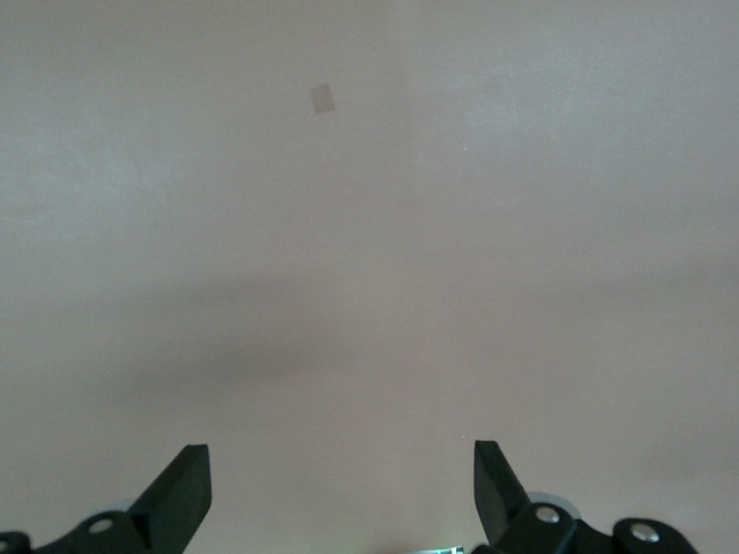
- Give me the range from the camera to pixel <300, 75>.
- 20.1 in.
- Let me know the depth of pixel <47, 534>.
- 25.4 in.
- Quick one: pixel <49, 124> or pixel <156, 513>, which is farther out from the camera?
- Pixel <49, 124>.
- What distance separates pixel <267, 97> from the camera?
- 20.3 in.
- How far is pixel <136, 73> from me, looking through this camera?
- 20.0 in.
